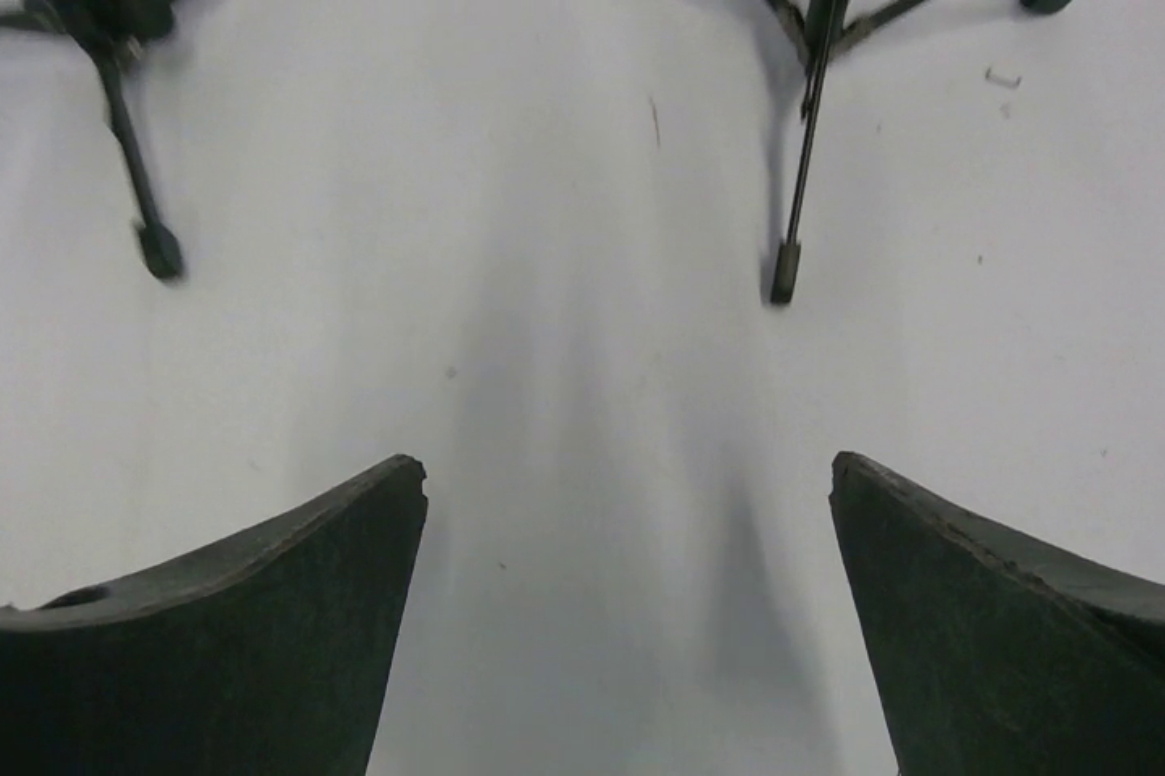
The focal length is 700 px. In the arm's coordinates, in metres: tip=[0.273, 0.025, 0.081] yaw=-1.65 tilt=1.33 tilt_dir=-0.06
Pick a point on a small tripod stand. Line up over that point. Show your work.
Small tripod stand: pixel (115, 44)
Spot straight below the gripper: (643, 546)
Error right in the picture ≈ -0.209 m
Error up in the picture ≈ 0.195 m
Picture right, in the arm's axes = (cos(yaw), sin(yaw)) = (cos(-1.65), sin(-1.65)) = (-0.079, -0.997)
Picture up, in the arm's axes = (-sin(yaw), cos(yaw)) = (0.997, -0.079)
Move = error right × picture right + error up × picture up = -0.209 × (-0.079, -0.997) + 0.195 × (0.997, -0.079) = (0.211, 0.193) m
Goal = tip + move = (0.273, 0.025) + (0.211, 0.193) = (0.484, 0.218) m
Distance to move = √(0.211² + 0.193²) = 0.286 m
Lined up before the move (within 0.02 m)? 0.286 ≥ 0.02, so no
